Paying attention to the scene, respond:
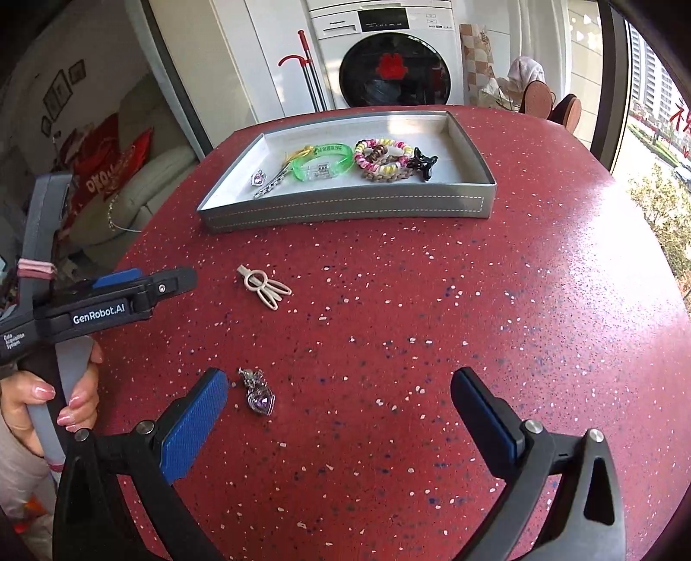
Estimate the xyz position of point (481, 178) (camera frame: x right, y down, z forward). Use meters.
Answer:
(0.133, -0.107, 0.202)

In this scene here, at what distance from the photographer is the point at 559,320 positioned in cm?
13.7

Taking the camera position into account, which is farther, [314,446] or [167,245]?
[167,245]

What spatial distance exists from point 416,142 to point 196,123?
1065 millimetres

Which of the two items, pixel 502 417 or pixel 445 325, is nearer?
pixel 502 417

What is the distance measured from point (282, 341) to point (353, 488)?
106mm

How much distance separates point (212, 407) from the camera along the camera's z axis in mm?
90

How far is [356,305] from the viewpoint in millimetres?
181

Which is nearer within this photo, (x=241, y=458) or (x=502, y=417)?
(x=502, y=417)

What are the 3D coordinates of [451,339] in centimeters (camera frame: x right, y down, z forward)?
(7.0, 2.8, 15.3)

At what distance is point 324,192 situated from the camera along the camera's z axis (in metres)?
0.21

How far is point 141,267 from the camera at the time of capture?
287 millimetres

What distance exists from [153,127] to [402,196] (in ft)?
5.25

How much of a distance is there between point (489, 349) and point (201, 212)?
11.16 inches

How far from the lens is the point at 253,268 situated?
0.23 meters

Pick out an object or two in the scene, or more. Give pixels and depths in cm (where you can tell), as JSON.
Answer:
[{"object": "purple heart pendant", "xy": [258, 393], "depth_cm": 15.2}, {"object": "beaded bracelet", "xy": [382, 157]}, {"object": "beige hair clip", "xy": [263, 286], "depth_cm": 20.3}, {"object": "round red speckled table", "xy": [475, 302], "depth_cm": 16.3}, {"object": "green bangle", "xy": [321, 160]}, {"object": "grey tray", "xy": [345, 210], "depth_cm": 22.4}]

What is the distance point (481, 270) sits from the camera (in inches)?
6.90

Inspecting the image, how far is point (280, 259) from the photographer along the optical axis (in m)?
0.22
